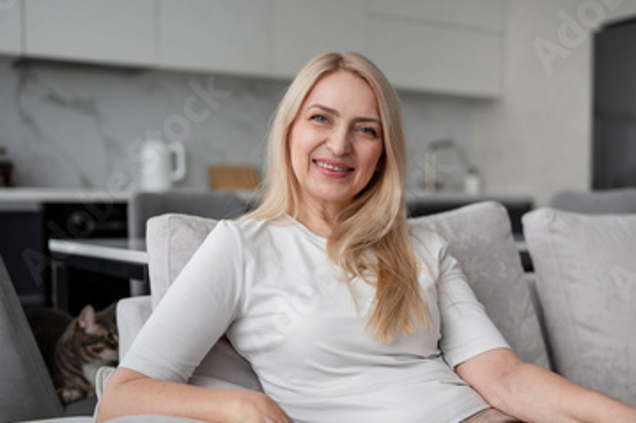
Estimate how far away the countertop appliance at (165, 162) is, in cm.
387.9
